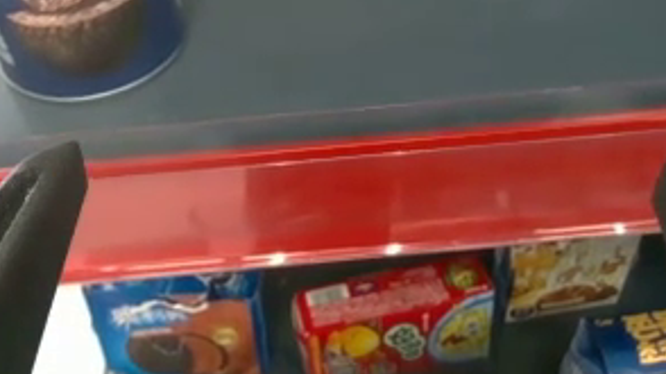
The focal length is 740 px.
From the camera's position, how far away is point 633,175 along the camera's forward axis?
224 millimetres

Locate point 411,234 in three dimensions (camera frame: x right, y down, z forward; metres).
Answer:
(0.024, 0.015, 0.226)

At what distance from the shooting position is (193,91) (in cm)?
23.0

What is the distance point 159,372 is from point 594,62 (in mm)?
451

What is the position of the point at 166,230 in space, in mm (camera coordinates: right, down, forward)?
(-50, 13, 220)

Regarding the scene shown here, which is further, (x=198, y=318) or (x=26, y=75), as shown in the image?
(x=198, y=318)

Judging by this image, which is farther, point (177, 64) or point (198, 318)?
point (198, 318)

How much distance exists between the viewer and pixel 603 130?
0.218 metres

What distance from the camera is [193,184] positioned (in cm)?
21.5

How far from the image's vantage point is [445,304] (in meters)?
0.545

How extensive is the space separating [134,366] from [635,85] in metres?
0.467

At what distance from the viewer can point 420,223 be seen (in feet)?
0.736

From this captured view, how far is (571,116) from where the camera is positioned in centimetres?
22.3

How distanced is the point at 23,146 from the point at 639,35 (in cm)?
19.5

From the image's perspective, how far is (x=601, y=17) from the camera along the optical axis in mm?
250

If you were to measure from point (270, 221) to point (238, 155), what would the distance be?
2.3cm

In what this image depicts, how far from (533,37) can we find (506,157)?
49mm

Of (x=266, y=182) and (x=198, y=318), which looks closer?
(x=266, y=182)

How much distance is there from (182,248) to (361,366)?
0.374 m

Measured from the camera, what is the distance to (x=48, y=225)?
110mm

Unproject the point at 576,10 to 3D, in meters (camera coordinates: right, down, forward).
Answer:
(0.081, -0.059, 0.252)
